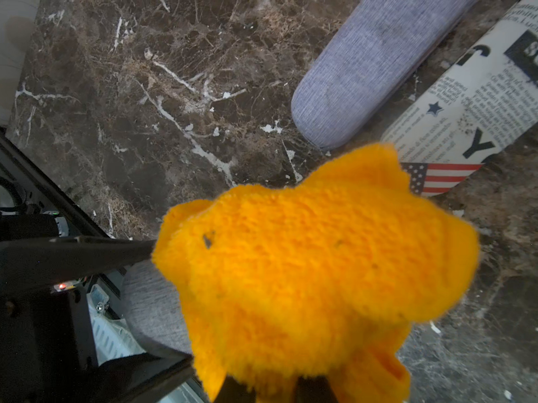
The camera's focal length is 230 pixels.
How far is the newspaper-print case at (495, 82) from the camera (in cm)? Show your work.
Real size ≈ 5.9 cm
Edges: (468, 50), (531, 126)
Apparent size = √((531 - 468)² + (126 - 50)²) = 99 px
Depth = focal length · real size / apparent size = 230 · 5.9 / 99 = 13.7 cm
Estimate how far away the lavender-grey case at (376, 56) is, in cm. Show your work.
Real size ≈ 6.1 cm
Edges: (342, 25), (404, 81)
Apparent size = √((404 - 342)² + (81 - 25)²) = 84 px
Depth = focal length · real size / apparent size = 230 · 6.1 / 84 = 16.7 cm
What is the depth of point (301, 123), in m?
0.189
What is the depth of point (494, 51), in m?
0.138
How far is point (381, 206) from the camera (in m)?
0.064
